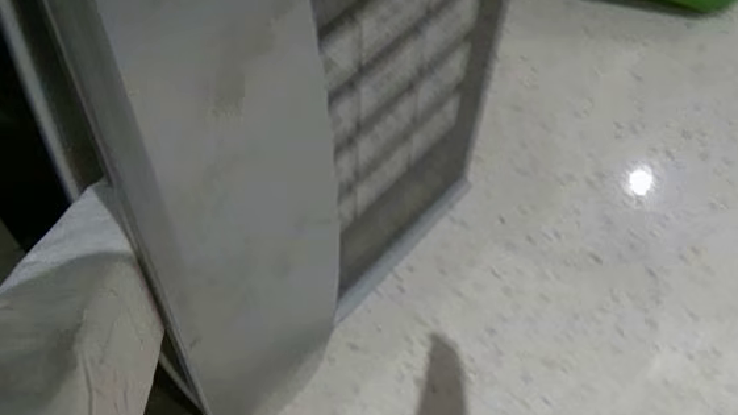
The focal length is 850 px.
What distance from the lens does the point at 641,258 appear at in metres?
0.331

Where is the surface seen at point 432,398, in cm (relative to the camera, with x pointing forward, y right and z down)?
(29.6, 2.3, 6.8)

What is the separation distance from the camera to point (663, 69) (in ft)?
1.264

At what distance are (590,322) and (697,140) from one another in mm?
106

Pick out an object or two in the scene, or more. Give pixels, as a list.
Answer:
- keypad panel [401, 24]

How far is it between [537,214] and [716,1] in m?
0.146

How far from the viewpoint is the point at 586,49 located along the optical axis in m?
0.389

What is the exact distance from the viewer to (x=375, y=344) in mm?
306

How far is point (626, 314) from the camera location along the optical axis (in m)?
0.317

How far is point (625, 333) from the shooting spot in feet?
1.027

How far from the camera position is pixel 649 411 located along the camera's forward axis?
0.973 ft

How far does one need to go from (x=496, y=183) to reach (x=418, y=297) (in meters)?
0.062

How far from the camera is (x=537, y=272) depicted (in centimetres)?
32.5

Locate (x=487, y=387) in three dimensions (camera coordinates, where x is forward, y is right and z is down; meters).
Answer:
(0.299, 0.043, 0.065)
